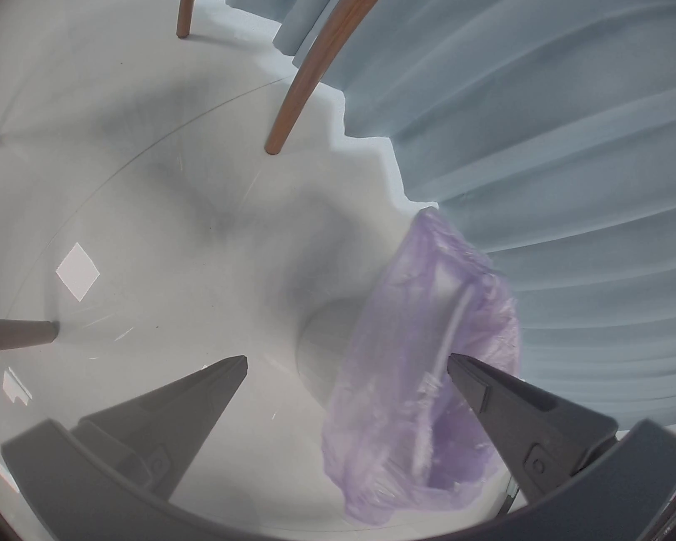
What's the as-the-crow-flies distance from the point at x=277, y=217 to the point at x=280, y=267? Report lengths in centimetres. Format: JSON
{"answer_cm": 7.8}
Which one's further back, the point at x=219, y=130 or the point at x=460, y=205? Format: JSON
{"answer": "point at x=460, y=205"}
Judge whether the point at x=278, y=200 lies more than 79cm away from the camera. Format: JSON
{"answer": false}
What's the camera depth reading for the point at x=280, y=267? Report lengths in centimetres. Format: JSON
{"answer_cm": 32.0}
In the actual world, the point at x=278, y=200 is how far from the point at x=276, y=220? Report lengths in centimetres. Format: JSON
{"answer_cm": 3.3}
Give me the depth of the point at x=276, y=220. Report lengths in centimetres. Format: JSON
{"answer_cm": 32.2}
does the point at x=277, y=217 exceed 70cm in distance from the camera
Format: JSON
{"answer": false}
distance from camera to the point at x=452, y=93? Report lengths in centimetres. Format: JSON
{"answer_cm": 29.3}
